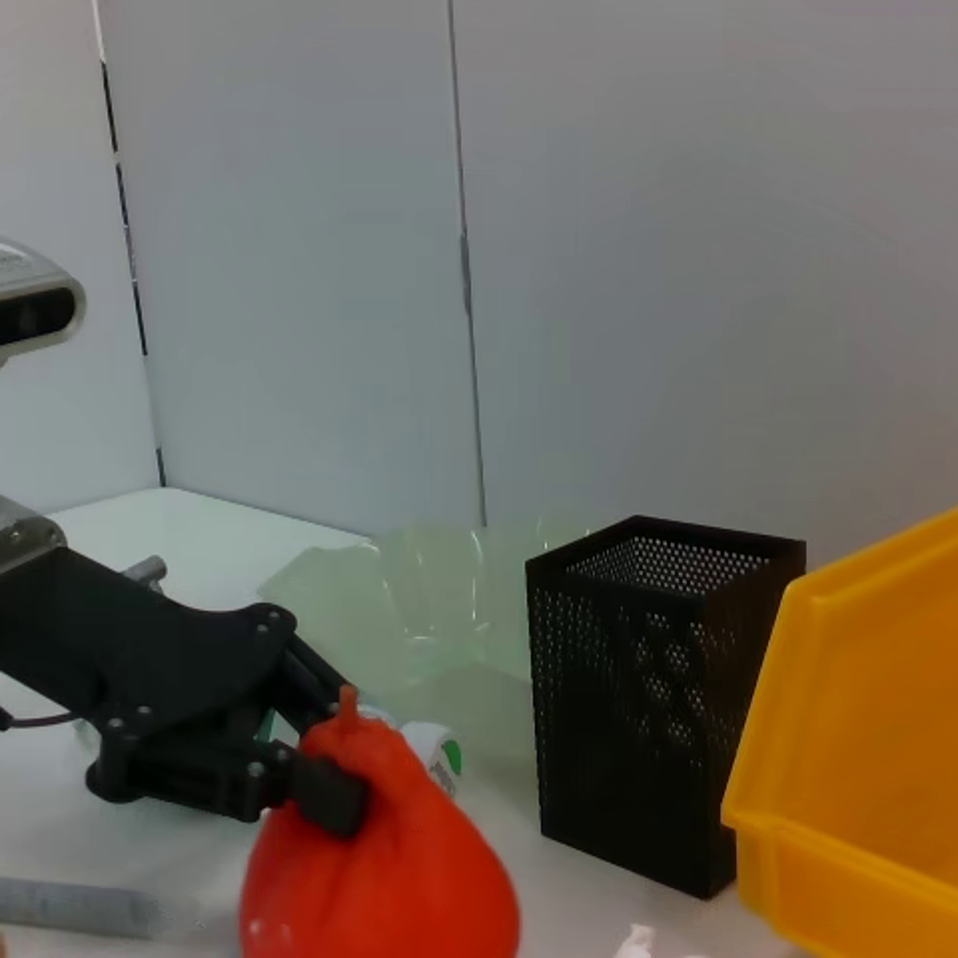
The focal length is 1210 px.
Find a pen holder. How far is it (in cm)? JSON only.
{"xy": [651, 613], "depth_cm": 40.3}
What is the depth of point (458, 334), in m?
0.755
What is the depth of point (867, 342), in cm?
54.8
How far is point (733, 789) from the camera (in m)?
0.358
